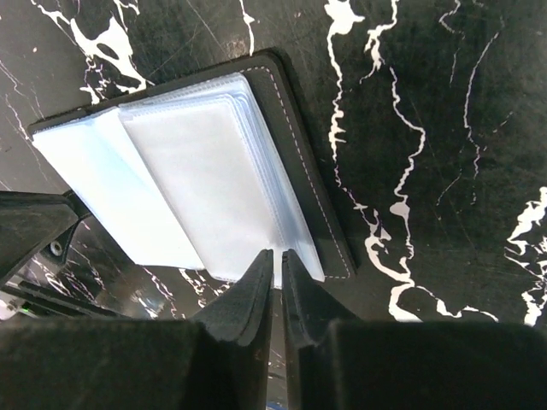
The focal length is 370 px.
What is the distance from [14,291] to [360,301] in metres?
0.457

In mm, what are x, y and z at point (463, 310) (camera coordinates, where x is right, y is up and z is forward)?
(82, -45, 156)

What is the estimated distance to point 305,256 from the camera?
0.161m

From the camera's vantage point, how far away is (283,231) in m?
0.154

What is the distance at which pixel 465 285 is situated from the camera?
0.478 ft

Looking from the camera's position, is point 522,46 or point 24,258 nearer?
point 522,46

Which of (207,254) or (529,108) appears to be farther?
(207,254)

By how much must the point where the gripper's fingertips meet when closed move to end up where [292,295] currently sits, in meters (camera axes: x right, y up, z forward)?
(0.004, -0.003, -0.051)

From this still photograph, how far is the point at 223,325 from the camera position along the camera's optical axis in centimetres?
7.5

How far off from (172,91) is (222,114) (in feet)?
0.089

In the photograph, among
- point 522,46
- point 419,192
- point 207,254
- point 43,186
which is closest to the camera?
point 522,46

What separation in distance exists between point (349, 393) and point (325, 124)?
3.88 inches

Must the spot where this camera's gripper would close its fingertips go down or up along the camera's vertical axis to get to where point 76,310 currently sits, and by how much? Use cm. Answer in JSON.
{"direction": "down", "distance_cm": 9.7}

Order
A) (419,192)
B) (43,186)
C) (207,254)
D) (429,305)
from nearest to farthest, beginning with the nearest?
1. (419,192)
2. (429,305)
3. (207,254)
4. (43,186)

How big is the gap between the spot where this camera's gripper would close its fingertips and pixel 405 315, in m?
0.074

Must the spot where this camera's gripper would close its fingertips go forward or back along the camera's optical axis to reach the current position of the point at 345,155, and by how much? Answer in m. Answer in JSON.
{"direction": "back", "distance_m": 0.019}

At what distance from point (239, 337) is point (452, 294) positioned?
114mm

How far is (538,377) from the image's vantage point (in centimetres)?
3.0

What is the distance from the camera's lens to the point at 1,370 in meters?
0.031

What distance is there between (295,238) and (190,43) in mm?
84

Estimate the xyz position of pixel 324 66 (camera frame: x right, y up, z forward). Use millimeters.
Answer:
(15, 42, 112)

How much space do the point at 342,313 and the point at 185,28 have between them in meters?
0.103

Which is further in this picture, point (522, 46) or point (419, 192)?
point (419, 192)

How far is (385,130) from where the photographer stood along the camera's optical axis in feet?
0.384

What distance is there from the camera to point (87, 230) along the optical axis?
0.263 metres

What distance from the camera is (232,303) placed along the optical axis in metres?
0.090

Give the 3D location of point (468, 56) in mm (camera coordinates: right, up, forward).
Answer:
(50, 38, 94)
